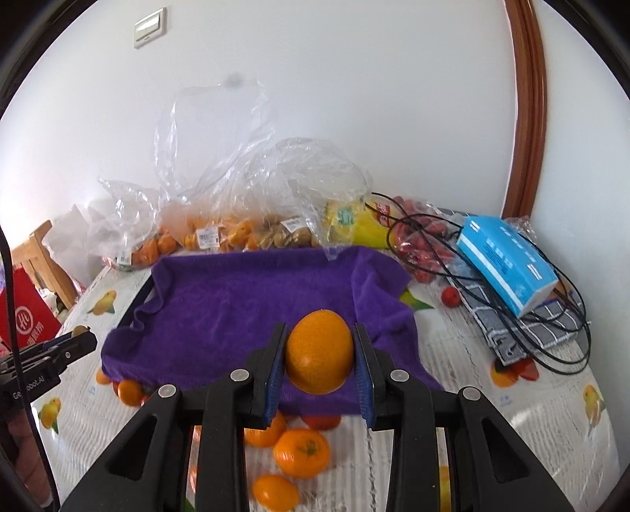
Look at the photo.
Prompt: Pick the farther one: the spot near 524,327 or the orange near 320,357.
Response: The spot near 524,327

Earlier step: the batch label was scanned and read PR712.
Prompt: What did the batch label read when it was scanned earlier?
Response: PR712

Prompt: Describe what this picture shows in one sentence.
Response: A black two-fingered gripper holds an orange above a table with a cloth, more fruit, clear plastic bags, a box and a coiled black cable.

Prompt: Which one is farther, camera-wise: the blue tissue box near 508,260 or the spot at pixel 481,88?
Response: The spot at pixel 481,88

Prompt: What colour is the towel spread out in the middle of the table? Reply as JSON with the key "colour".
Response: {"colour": "purple"}

